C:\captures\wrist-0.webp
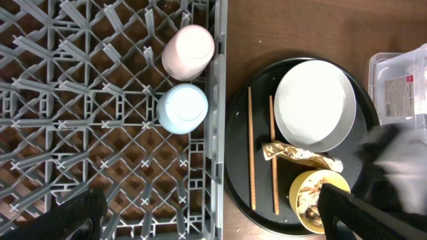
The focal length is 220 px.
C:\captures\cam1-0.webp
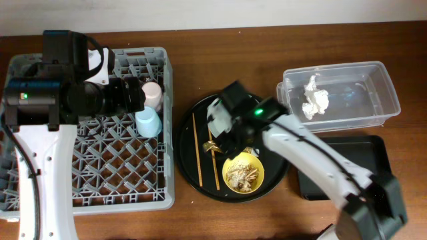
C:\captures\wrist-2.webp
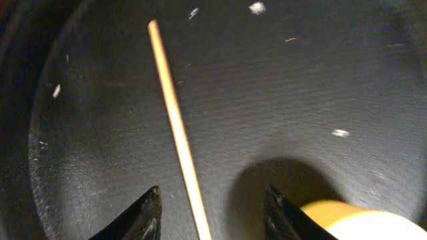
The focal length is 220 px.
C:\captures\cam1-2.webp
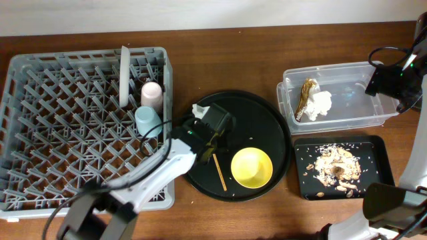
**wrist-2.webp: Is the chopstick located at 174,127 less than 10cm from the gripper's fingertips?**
Yes

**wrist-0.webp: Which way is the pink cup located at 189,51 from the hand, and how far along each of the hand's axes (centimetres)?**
3.4cm left, 2.6cm up, 24.0cm forward

